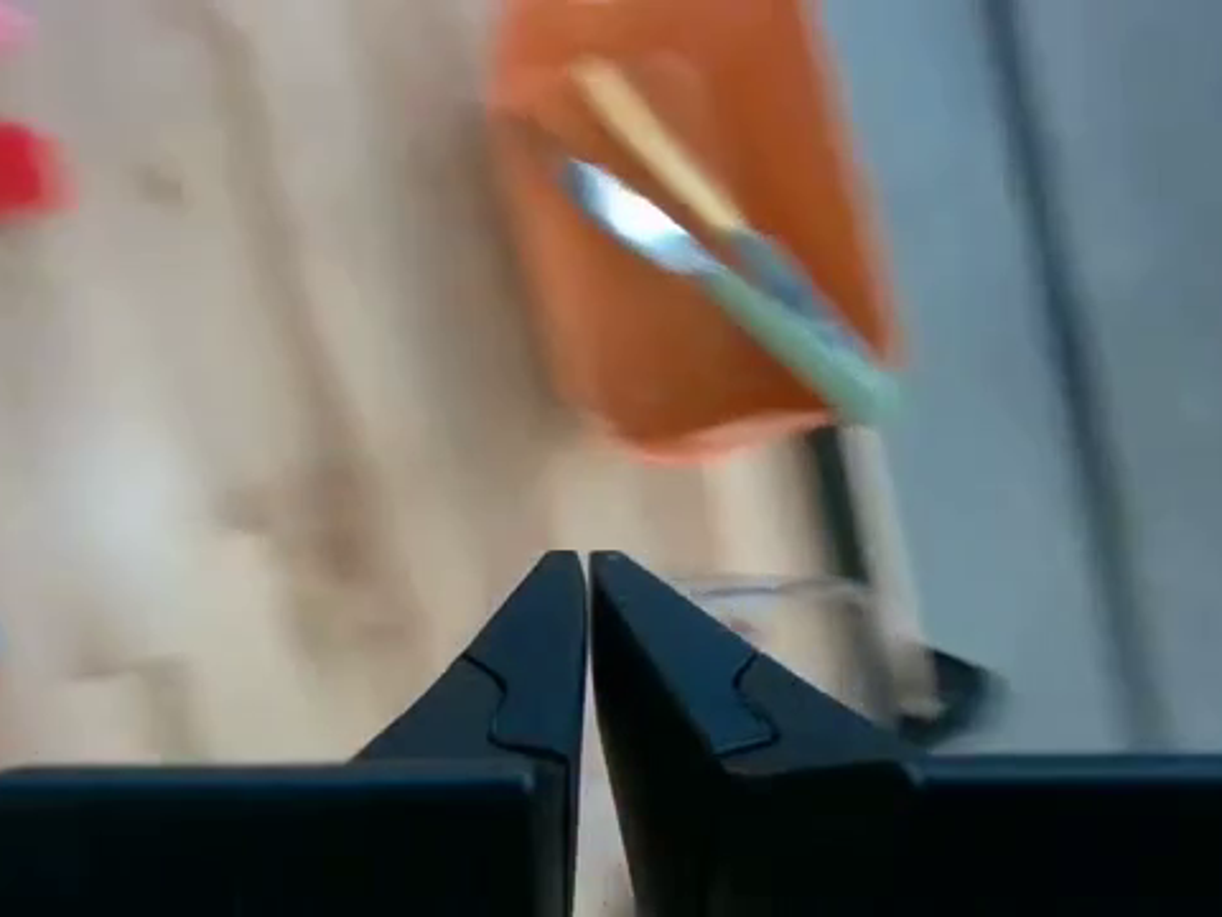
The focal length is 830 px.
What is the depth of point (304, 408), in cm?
37.3
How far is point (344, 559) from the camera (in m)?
0.376
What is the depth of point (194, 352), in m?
0.361
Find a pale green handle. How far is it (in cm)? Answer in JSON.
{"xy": [800, 342], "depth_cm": 34.9}
